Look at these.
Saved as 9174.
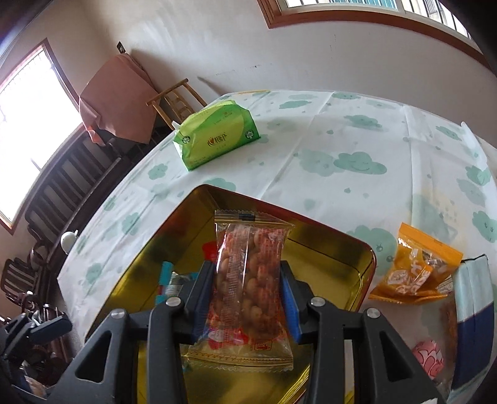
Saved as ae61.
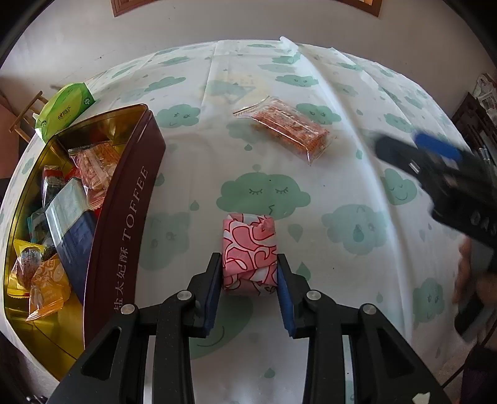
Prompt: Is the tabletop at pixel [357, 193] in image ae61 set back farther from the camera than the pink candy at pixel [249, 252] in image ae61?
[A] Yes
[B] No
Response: [A]

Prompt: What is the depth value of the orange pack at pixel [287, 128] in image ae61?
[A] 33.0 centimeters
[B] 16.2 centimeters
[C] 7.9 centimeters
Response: [B]

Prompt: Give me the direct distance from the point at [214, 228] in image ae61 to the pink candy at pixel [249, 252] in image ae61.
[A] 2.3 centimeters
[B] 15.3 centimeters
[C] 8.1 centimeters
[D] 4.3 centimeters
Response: [D]

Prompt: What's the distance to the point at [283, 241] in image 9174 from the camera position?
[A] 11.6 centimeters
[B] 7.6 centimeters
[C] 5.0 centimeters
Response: [A]

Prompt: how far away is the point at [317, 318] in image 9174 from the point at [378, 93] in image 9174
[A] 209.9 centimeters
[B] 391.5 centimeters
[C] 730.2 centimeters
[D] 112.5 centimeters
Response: [D]

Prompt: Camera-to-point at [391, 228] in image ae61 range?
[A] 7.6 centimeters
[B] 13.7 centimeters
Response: [B]

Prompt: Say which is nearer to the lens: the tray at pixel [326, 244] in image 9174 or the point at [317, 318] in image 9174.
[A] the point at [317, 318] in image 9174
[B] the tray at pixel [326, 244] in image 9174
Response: [A]

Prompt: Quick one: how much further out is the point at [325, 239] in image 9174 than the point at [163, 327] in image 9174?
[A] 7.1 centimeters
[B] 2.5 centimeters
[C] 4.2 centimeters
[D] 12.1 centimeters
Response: [A]

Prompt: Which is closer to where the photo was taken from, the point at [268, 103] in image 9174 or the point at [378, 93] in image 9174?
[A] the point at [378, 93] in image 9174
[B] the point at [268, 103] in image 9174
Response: [B]

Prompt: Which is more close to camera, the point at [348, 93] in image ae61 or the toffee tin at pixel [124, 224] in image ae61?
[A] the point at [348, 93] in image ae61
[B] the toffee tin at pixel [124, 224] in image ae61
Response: [B]

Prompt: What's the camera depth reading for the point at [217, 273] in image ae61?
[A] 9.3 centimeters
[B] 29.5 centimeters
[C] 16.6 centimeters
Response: [A]

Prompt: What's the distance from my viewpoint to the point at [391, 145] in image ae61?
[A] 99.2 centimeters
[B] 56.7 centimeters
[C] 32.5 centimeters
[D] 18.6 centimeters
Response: [D]

